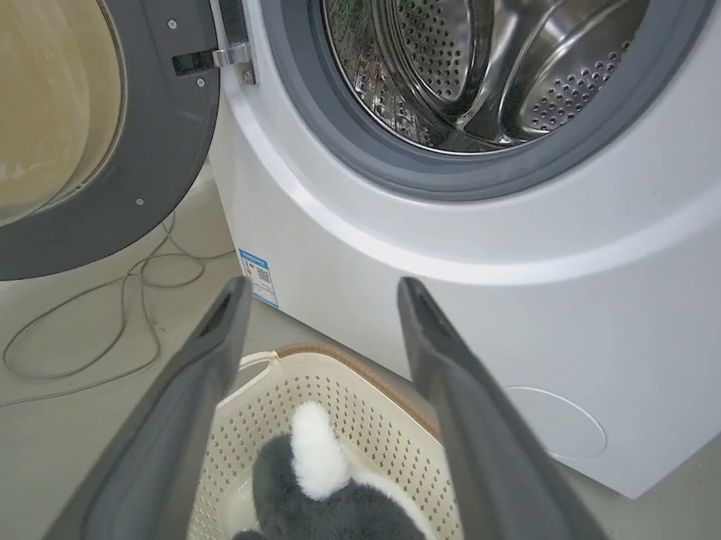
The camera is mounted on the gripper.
farther from camera (the spot at pixel [11, 322] vs the spot at pixel [562, 300]) ... spot at pixel [11, 322]
straight-line distance the spot at pixel [562, 300] to the spot at pixel [658, 366] (centimetres) ... 9
depth of the spot at pixel [658, 366] (centimetres) ... 31
range to the spot at pixel [44, 324] (centimetres) ... 66
